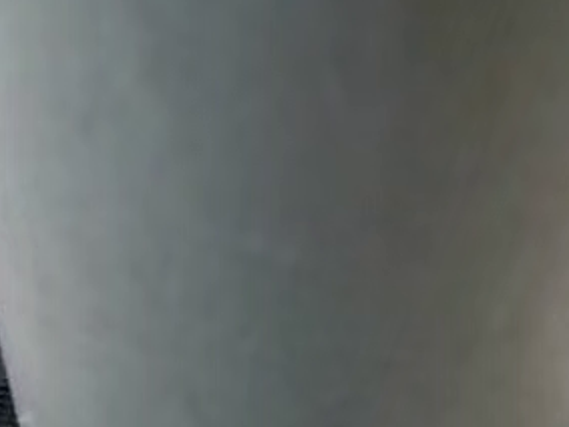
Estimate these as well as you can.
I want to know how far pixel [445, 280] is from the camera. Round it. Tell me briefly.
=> Roughly 0.05 metres from the viewpoint.
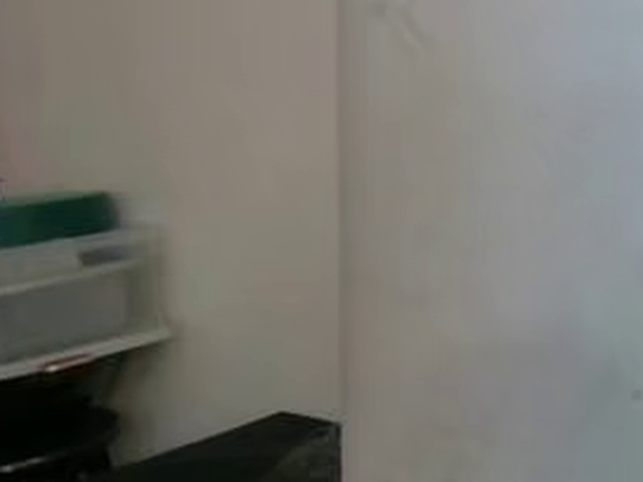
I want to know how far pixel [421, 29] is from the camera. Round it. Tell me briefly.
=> Roughly 0.06 metres from the viewpoint.
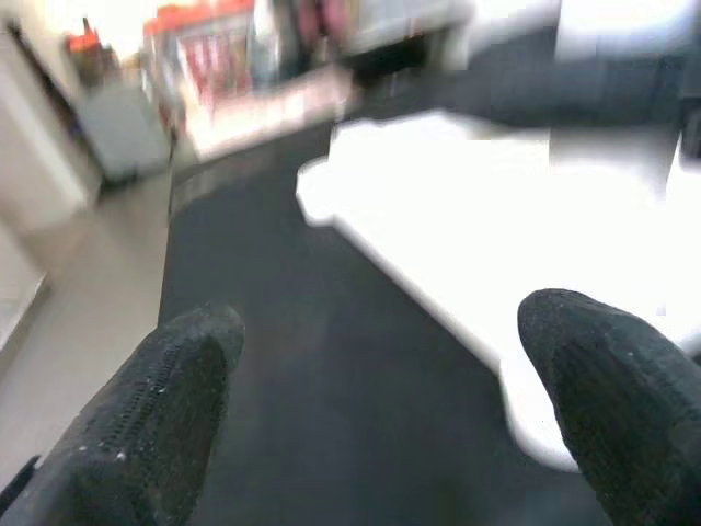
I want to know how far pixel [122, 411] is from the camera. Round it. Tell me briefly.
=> Roughly 0.06 metres from the viewpoint.
